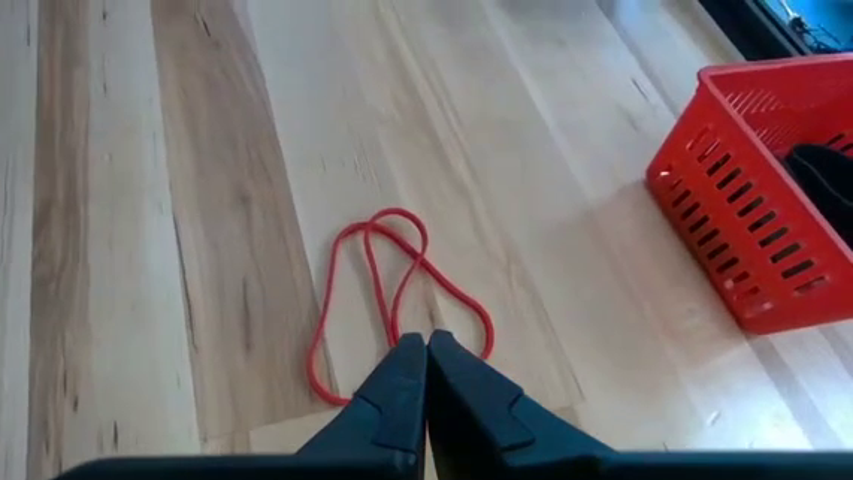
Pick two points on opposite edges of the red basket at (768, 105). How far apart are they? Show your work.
Real size ≈ 11.2 cm
Opposite edges: (749, 65), (749, 331)
Size in the image = 331 − 65 = 266 px
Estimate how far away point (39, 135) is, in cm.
17.7
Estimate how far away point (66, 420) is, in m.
0.136
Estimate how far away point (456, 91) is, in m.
0.240
